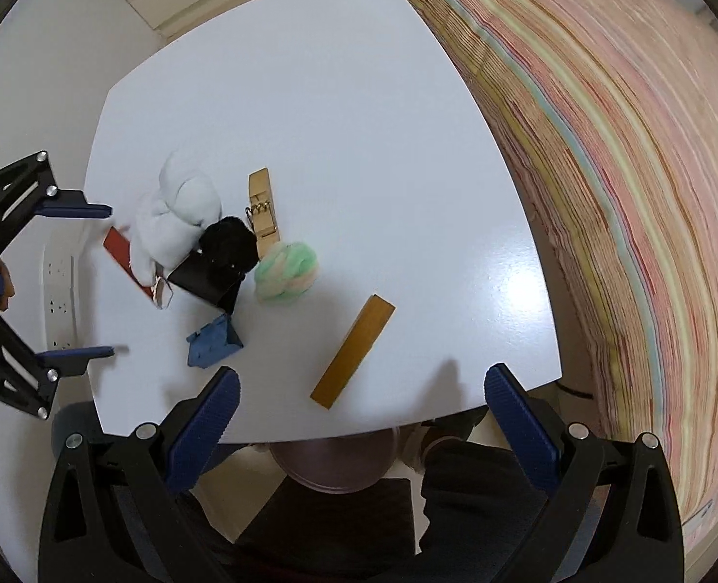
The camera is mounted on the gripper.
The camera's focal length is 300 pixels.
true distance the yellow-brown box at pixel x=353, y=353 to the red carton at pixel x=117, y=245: 179 mm
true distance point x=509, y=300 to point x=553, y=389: 511 mm
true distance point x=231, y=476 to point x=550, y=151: 963 mm
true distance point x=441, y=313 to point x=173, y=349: 159 mm
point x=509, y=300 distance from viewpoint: 134 mm
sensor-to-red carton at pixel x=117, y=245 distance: 157 mm
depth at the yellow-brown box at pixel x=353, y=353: 142 mm
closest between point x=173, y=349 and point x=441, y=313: point x=441, y=313
